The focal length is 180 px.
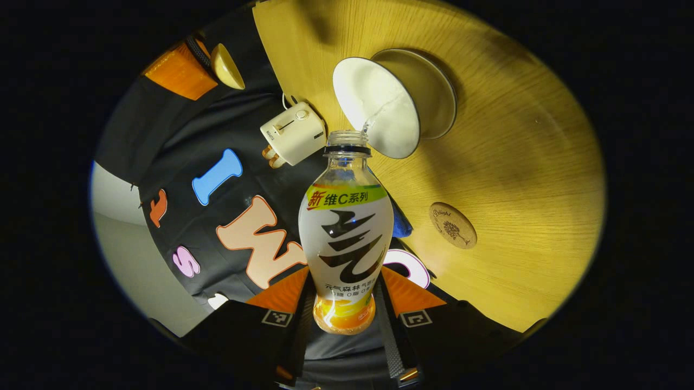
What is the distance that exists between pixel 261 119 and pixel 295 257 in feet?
2.25

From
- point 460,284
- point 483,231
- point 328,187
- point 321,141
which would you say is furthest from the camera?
point 321,141

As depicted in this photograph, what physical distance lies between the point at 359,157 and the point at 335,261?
0.07m

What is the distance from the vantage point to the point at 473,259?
236 millimetres

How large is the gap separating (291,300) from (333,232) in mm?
55

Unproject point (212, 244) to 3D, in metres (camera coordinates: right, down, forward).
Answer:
(-0.668, 0.263, 0.644)

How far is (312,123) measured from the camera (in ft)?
1.39

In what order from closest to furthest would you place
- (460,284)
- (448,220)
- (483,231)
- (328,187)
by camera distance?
(328,187)
(483,231)
(448,220)
(460,284)

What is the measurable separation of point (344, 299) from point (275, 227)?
64.0 cm

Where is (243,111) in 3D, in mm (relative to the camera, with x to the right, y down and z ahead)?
(-459, -439, 585)

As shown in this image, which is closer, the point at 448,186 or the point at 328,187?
the point at 328,187

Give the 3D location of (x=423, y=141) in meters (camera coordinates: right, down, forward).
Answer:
(0.089, -0.074, 0.177)

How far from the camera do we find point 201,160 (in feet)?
1.91

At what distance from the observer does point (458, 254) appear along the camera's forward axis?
280 mm

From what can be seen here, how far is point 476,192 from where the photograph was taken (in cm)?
14.8

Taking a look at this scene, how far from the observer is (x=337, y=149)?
0.310ft

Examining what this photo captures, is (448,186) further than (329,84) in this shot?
No

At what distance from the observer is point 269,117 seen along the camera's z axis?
63.7 cm

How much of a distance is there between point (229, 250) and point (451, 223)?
0.85m

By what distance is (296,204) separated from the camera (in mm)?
691

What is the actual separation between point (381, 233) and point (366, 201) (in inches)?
0.86

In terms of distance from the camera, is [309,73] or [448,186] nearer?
[448,186]

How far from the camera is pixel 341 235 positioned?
0.09m
